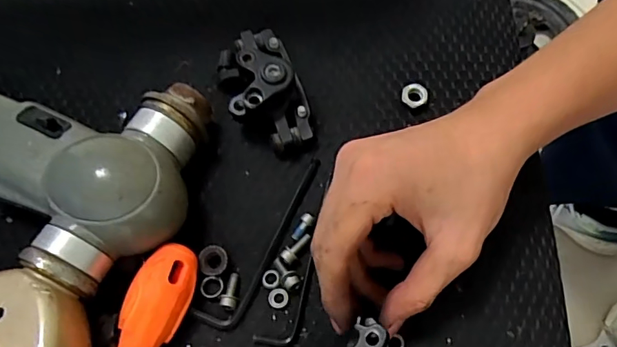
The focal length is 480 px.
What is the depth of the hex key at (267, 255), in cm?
29.3
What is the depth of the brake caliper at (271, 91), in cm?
30.1
